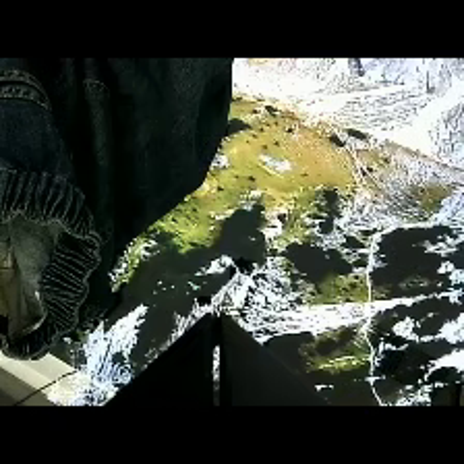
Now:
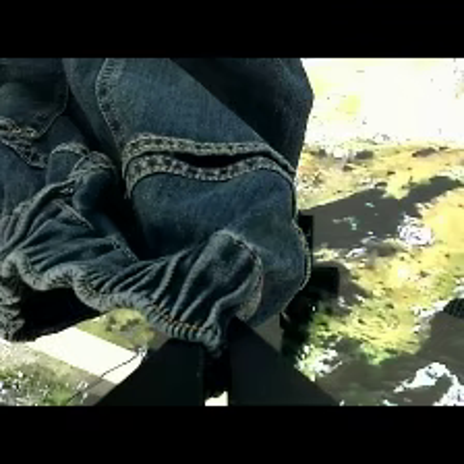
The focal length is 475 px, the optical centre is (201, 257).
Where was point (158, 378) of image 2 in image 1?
on the gripper
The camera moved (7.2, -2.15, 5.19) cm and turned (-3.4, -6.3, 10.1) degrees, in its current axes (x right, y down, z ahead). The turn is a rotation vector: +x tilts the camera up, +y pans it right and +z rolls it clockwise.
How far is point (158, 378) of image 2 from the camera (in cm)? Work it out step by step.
In image 1: it moves with the camera, so can't triangulate
Depth ≈ 13.3 cm
